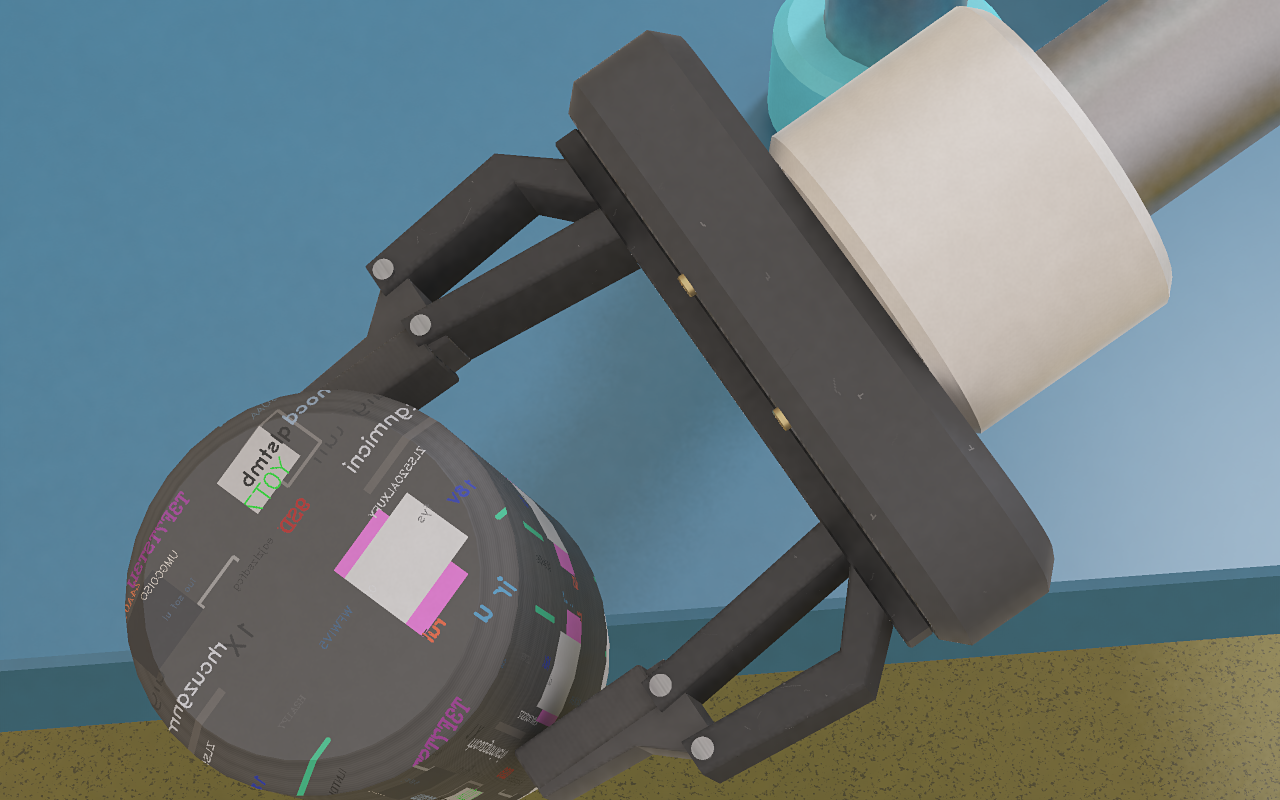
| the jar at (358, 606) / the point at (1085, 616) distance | 26cm |
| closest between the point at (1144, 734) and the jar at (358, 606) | The jar at (358, 606) |
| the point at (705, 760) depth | 49cm |
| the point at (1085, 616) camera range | 67cm |
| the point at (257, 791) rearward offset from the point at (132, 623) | 100cm |
